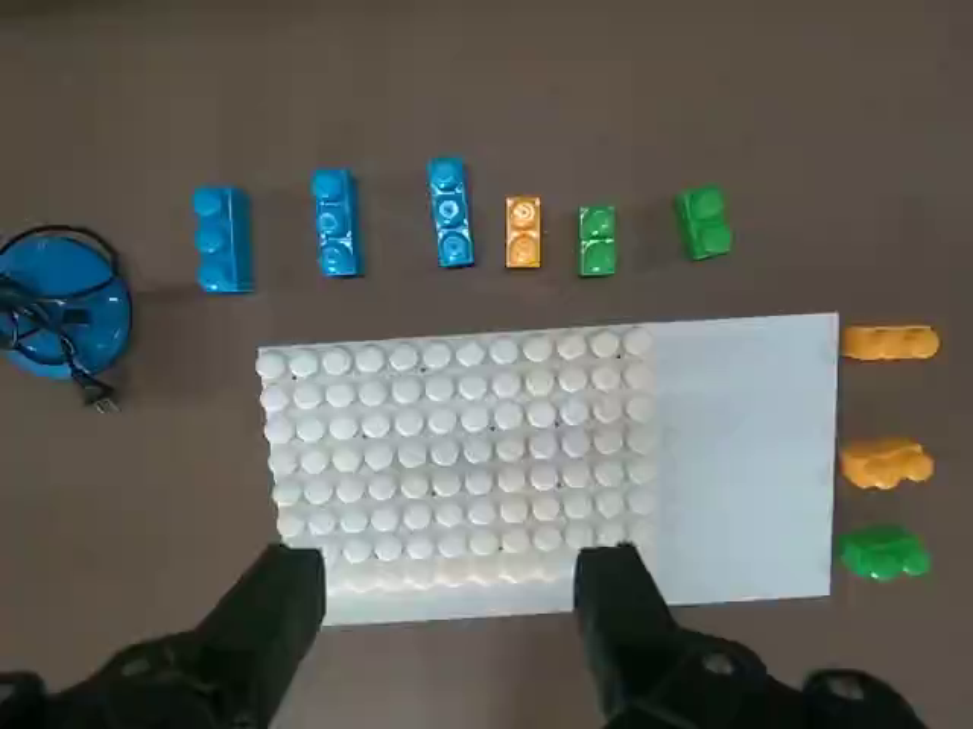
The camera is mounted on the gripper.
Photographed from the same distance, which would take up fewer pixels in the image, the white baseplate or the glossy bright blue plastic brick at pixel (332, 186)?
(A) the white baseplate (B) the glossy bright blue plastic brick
(B) the glossy bright blue plastic brick
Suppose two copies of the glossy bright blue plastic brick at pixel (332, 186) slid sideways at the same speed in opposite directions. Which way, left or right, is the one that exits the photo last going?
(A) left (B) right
(B) right
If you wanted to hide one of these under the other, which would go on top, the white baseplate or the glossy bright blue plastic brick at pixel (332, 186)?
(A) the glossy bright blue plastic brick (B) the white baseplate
(B) the white baseplate
